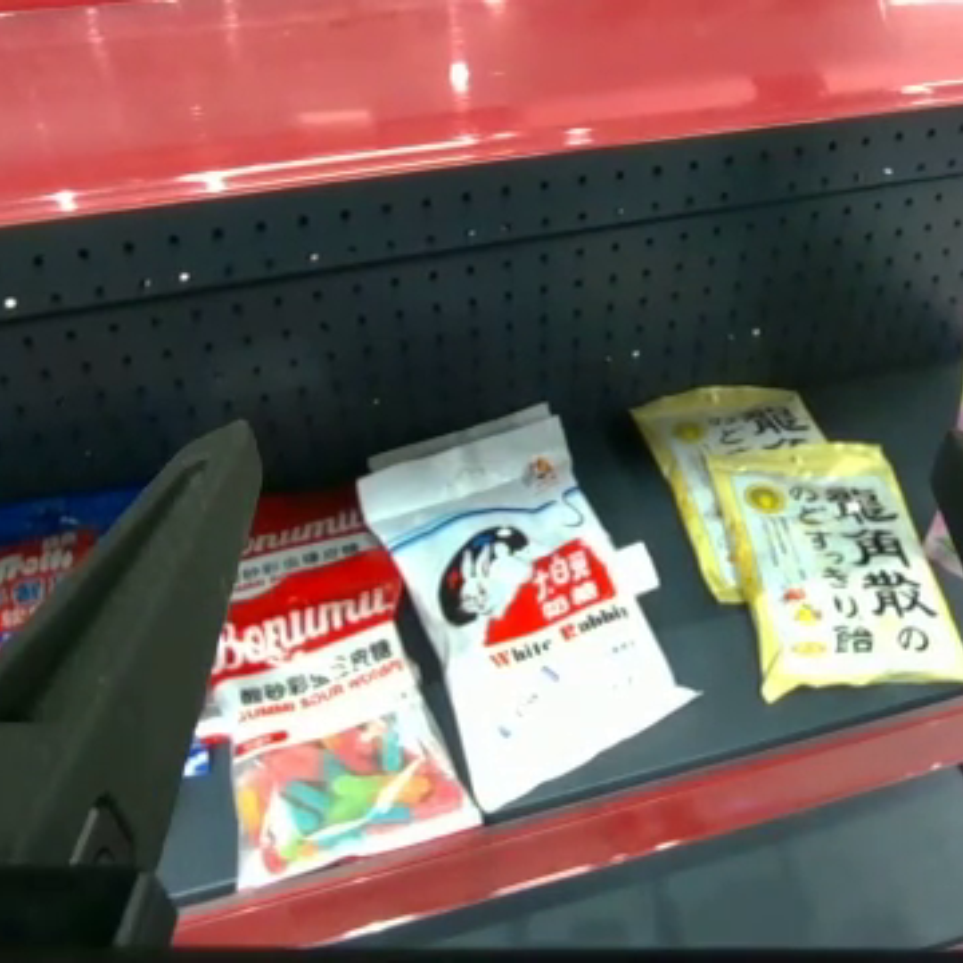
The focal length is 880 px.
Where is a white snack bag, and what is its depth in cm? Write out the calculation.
Position in the image: (488, 525)
Edges: (440, 453), (590, 757)
Span in the image = √((590 − 440)² + (757 − 453)²) = 339 px
Real span ≈ 21.0 cm
Distance from the camera = focal length × real span ÷ span in the image = 880 × 21.0 ÷ 339 = 54.5 cm
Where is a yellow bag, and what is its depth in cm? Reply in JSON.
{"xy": [849, 605], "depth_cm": 53.4}
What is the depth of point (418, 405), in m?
0.624
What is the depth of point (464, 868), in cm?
47.2
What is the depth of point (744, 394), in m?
0.688
